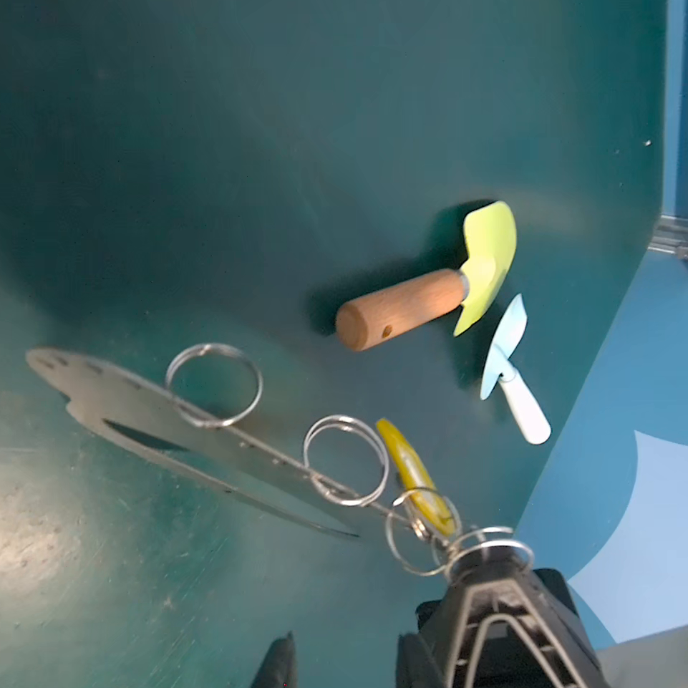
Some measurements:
Which direction, left or right, in the image should the wooden handle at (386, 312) be carried to place it onto the pale blue trowel?
right
If the wooden handle and the pale blue trowel were slid sideways until both sat on one line of sight from the camera, which would block the view of the other, the pale blue trowel or the wooden handle?
the wooden handle
From the camera's viewpoint, should the wooden handle be moved left or right to close the sideways gap to the pale blue trowel?
right
